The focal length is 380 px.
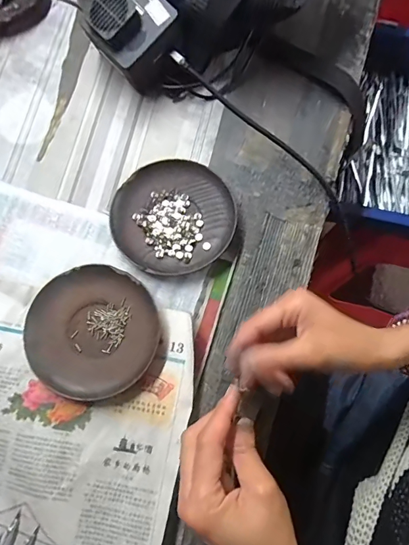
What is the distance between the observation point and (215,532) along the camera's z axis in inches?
8.96

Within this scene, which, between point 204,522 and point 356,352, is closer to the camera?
point 204,522

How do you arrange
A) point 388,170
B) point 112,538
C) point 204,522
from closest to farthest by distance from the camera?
1. point 204,522
2. point 112,538
3. point 388,170

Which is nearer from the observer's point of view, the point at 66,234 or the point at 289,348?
the point at 289,348

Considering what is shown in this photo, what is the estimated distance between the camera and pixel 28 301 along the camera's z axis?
0.359 metres

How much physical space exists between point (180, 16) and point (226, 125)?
0.106 m

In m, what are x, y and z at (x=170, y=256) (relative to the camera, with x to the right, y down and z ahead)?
(-0.032, -0.014, 0.361)

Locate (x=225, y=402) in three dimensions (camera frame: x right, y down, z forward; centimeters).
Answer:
(1.5, 9.4, 27.1)

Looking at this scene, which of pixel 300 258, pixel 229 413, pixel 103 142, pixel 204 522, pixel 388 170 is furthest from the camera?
pixel 388 170

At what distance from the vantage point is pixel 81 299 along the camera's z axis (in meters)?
0.352

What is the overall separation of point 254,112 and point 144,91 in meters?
0.119

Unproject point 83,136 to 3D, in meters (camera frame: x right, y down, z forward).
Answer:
(-0.127, -0.142, 0.412)

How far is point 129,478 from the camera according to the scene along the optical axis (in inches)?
12.46

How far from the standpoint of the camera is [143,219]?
37.4 cm

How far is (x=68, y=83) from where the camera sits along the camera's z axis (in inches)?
16.72

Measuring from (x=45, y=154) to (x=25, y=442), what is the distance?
281 mm

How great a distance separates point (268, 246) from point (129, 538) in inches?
11.23

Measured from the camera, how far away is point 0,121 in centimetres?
41.0

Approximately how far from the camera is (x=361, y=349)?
0.277 metres

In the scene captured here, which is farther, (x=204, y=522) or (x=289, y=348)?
(x=289, y=348)

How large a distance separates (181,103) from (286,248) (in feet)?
0.635

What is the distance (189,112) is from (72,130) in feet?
0.409

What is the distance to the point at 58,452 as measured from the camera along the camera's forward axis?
320 millimetres
